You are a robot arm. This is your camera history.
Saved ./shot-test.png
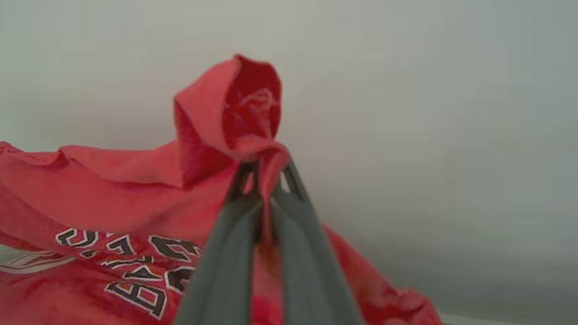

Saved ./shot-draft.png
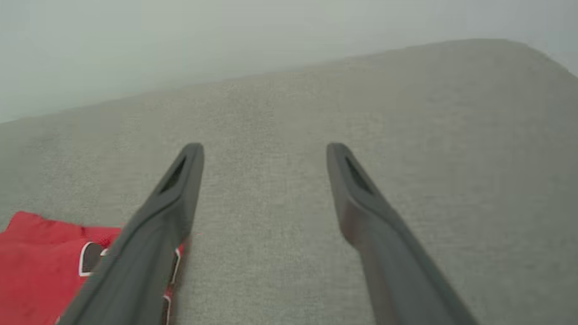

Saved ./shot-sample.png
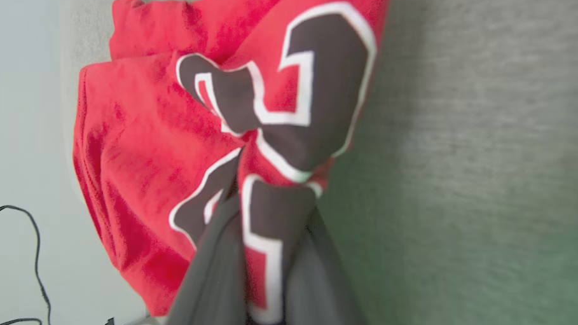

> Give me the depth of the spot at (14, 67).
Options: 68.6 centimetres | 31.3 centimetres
68.6 centimetres
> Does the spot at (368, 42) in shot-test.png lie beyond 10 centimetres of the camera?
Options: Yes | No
Yes
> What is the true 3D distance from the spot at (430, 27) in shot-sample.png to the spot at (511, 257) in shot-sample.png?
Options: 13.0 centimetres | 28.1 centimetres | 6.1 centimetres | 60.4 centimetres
6.1 centimetres
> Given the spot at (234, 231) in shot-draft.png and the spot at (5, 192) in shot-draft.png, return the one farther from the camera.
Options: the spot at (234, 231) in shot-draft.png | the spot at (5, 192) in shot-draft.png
the spot at (5, 192) in shot-draft.png
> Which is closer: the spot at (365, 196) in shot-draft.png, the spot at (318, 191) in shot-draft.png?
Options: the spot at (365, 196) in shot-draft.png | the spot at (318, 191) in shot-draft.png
the spot at (365, 196) in shot-draft.png
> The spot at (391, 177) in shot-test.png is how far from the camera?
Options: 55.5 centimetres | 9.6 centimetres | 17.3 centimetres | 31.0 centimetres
31.0 centimetres
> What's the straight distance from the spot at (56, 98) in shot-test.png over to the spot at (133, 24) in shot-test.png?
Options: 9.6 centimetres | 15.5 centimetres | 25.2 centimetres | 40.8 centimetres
15.5 centimetres
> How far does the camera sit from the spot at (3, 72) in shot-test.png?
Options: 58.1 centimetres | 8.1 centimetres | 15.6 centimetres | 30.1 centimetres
30.1 centimetres
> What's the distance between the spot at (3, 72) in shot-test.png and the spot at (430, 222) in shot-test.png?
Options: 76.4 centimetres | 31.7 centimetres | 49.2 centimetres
49.2 centimetres
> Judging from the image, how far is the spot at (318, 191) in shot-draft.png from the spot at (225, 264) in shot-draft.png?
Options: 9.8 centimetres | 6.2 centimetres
9.8 centimetres
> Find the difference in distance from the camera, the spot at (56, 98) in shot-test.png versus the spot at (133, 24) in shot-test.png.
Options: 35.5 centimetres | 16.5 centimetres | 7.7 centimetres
7.7 centimetres
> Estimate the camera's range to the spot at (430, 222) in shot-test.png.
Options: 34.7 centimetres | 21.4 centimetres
34.7 centimetres
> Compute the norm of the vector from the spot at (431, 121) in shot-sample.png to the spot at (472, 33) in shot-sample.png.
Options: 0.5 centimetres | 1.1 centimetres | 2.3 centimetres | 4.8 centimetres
2.3 centimetres
